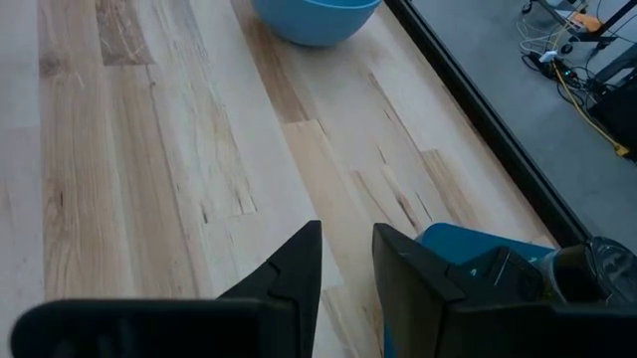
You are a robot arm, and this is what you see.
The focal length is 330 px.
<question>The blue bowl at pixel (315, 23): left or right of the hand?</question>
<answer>It's left for the blue bowl at pixel (315, 23).</answer>
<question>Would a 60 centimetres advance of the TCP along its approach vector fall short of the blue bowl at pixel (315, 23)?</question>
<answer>no</answer>
